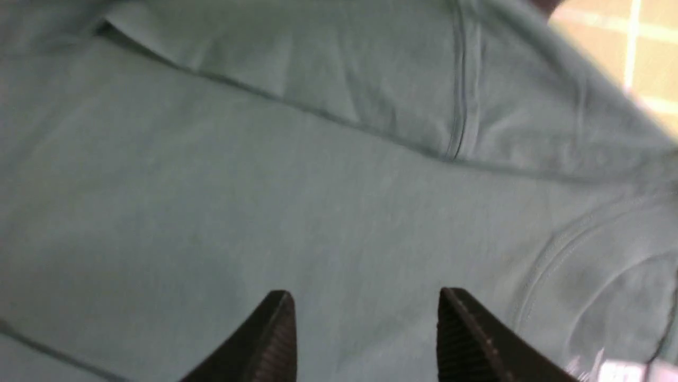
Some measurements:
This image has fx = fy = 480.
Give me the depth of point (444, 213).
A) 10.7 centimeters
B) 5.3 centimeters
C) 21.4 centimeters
C) 21.4 centimeters
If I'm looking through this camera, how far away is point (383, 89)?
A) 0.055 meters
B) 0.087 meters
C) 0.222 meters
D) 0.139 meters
C) 0.222 meters
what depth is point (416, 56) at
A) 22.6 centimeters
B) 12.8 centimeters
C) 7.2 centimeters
A) 22.6 centimeters
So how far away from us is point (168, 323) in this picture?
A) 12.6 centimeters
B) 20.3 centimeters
B) 20.3 centimeters
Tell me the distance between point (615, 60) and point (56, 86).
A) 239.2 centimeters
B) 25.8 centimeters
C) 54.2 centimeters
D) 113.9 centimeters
B) 25.8 centimeters
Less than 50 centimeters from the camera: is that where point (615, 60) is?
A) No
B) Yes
B) Yes
